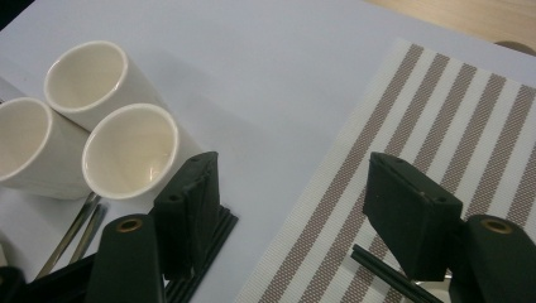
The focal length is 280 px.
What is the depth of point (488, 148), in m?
0.207
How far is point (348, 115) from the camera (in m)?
0.232
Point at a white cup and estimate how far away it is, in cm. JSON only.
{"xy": [56, 150], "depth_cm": 18.5}
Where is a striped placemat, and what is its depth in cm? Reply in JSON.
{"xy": [444, 115], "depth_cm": 22.1}
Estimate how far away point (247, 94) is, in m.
0.253
